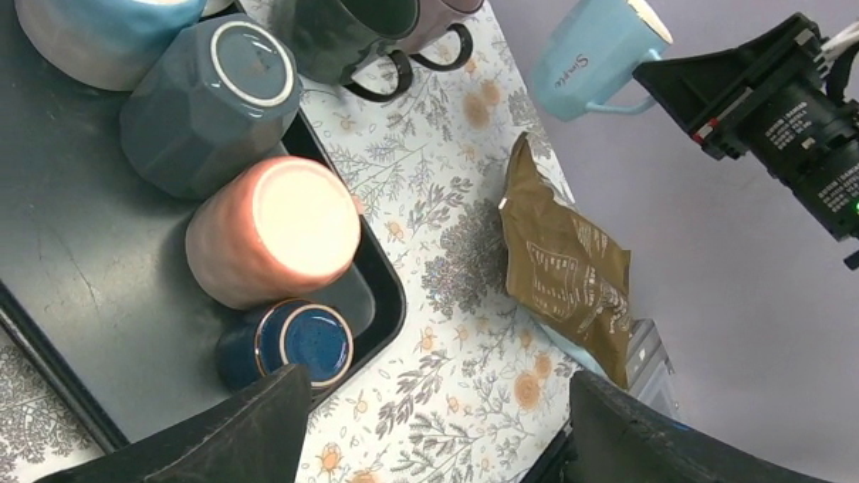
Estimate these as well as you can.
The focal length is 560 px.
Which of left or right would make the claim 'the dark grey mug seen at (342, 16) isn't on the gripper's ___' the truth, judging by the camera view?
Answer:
Right.
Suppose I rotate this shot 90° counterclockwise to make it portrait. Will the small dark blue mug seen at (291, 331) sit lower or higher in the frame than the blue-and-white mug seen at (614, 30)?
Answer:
Lower.
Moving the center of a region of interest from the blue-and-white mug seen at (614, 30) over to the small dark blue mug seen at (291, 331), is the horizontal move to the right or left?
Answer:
Left.
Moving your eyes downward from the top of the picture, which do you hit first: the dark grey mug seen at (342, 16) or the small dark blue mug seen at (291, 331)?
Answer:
The dark grey mug.
